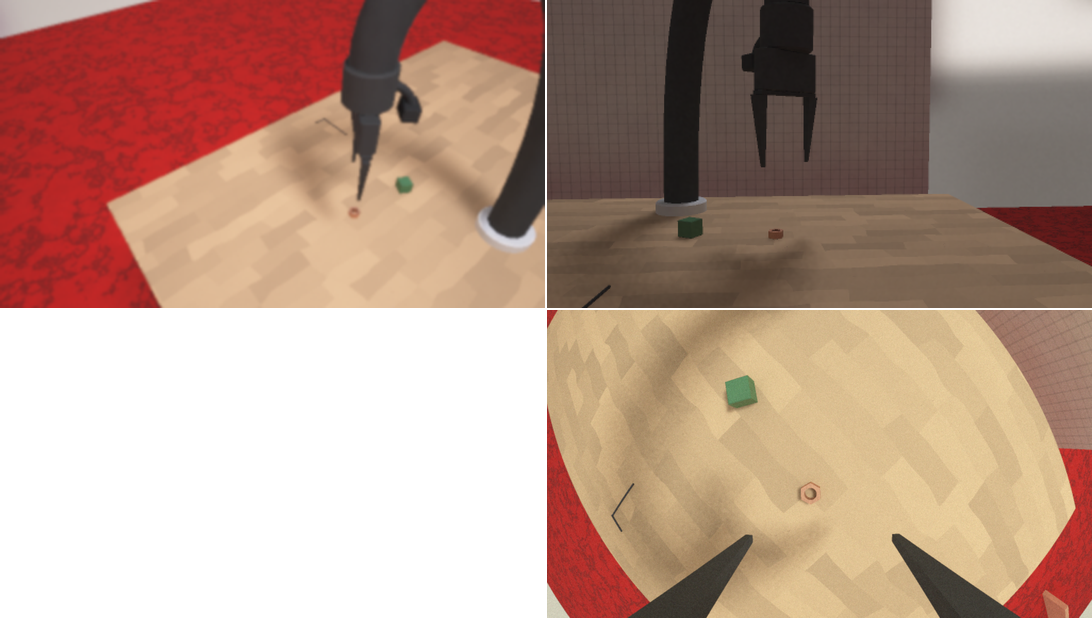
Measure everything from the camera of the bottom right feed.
nearer of the cube at column 741, row 391 and the hex key at column 619, row 505 ... the cube
range to the nut at column 807, row 499 ... 23.1 cm
camera-to-pixel column 671, row 324 distance ... 22.6 cm
depth of pixel column 673, row 381 ... 23.3 cm
pixel column 592, row 497 z distance from camera ... 24.8 cm
deeper of pixel column 597, row 553 and pixel column 1031, row 472 ... pixel column 597, row 553
straight-line distance the cube at column 741, row 391 to the hex key at column 619, row 505 ... 25.4 cm
